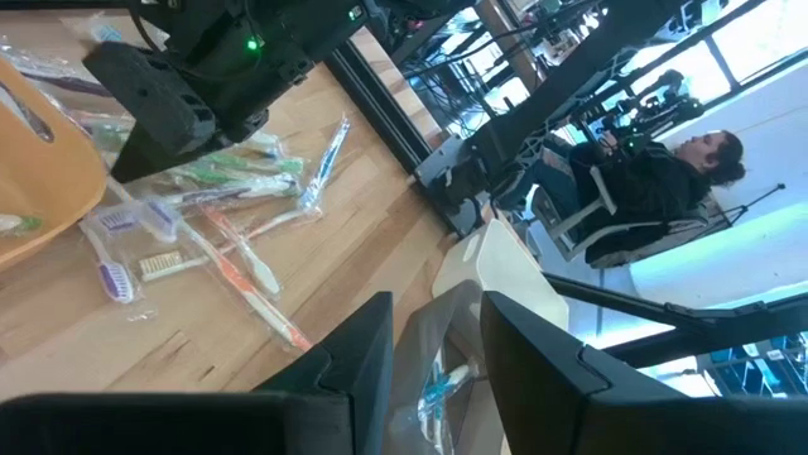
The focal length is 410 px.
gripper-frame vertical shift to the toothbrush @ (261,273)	down 10.4 cm
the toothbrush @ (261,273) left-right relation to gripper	left
